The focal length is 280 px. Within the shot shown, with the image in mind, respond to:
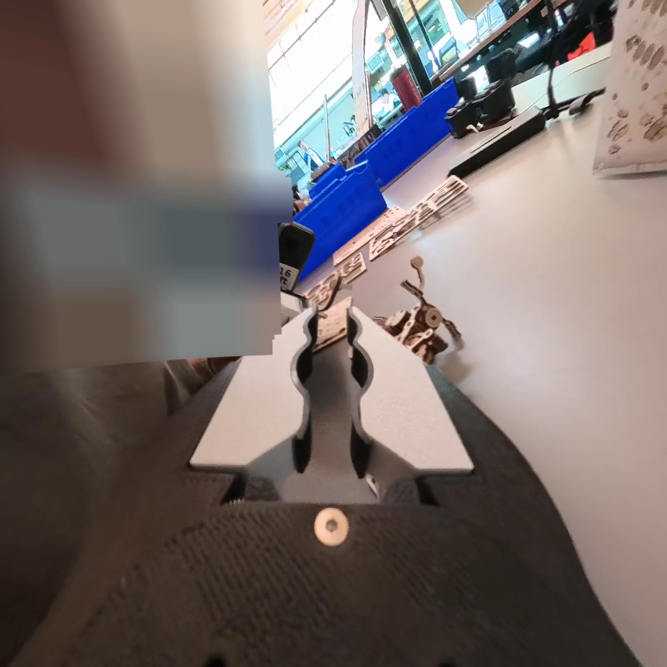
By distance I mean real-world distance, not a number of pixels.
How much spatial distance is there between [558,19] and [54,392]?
2.969 meters

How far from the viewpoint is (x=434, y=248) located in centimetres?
34.7

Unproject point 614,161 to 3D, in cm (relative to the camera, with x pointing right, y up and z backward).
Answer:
(22.5, 13.8, -22.5)

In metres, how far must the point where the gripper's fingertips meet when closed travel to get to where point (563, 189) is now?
0.271

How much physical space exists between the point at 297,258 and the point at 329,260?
11.85 inches

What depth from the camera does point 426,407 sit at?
7.8 cm

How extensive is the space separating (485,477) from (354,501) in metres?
0.135

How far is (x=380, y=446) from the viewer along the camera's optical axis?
6.8 centimetres

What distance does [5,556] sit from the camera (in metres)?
0.172

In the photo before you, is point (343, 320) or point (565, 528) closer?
point (565, 528)

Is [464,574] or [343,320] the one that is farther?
[343,320]

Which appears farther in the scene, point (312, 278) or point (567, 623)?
point (312, 278)

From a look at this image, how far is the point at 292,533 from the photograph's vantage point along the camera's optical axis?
4.9 cm

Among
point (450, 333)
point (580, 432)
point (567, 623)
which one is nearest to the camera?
point (567, 623)

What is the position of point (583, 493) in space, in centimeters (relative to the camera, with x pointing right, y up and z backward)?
(10.1, -6.4, -11.3)

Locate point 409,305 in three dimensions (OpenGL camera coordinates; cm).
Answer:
(7.9, 2.9, -29.0)

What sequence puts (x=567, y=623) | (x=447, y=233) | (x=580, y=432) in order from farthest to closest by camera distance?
(x=447, y=233) > (x=580, y=432) > (x=567, y=623)

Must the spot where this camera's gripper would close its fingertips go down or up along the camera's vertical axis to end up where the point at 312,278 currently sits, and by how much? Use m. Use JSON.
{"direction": "up", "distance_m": 0.107}

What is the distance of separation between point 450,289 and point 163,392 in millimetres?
316

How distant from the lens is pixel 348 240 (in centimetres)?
63.8

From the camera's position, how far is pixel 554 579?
0.155 feet

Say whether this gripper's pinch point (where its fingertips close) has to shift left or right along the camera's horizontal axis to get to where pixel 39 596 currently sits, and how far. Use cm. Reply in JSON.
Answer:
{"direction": "left", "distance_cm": 18.4}

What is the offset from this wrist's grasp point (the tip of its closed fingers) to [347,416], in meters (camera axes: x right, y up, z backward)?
(0.012, -0.083, -0.079)

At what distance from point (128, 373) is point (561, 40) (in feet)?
8.757

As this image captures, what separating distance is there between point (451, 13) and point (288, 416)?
6.391 metres

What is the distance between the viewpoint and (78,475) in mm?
219

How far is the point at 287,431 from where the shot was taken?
7.1 centimetres
